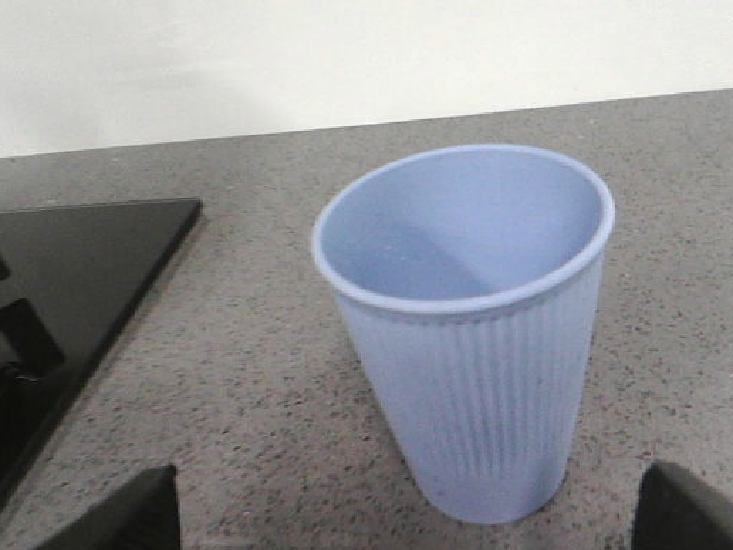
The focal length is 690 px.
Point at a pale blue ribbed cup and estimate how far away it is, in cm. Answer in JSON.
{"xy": [458, 255], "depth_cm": 23.4}
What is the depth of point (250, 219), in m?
0.431
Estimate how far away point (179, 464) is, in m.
0.282
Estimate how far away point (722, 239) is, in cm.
34.4
